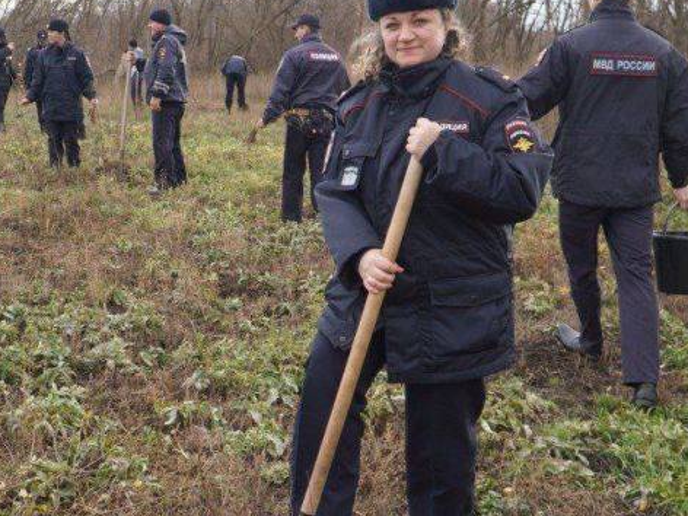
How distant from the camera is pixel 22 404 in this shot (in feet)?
13.2

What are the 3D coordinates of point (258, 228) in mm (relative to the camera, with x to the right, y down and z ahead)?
(-781, -271, 7931)

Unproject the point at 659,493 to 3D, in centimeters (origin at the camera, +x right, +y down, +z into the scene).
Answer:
(124, 93, 355)

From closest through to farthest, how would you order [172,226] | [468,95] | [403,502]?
[468,95] → [403,502] → [172,226]

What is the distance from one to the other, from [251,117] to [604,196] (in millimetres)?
14734

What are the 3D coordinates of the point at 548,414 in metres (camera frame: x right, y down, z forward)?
(0.99, 0.76, 4.33)

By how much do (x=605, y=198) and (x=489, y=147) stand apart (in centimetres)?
198

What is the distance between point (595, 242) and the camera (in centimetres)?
460

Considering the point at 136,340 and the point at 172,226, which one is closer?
the point at 136,340

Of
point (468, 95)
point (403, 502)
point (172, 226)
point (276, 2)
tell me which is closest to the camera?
point (468, 95)

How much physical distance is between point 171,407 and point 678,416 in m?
2.43

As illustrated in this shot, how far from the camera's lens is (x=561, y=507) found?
343 centimetres

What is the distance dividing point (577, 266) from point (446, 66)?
2.33 m

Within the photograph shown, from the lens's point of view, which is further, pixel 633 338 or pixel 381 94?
pixel 633 338

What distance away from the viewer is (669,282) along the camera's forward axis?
462 cm

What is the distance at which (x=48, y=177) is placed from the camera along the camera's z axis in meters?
9.47

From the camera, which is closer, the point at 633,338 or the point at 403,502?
the point at 403,502

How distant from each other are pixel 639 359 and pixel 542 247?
2.77 meters

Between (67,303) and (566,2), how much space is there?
19763mm

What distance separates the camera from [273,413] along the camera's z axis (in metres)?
4.21

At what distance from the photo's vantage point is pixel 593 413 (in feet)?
14.4

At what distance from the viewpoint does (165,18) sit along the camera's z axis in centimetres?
938

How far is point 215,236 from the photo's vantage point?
23.9ft
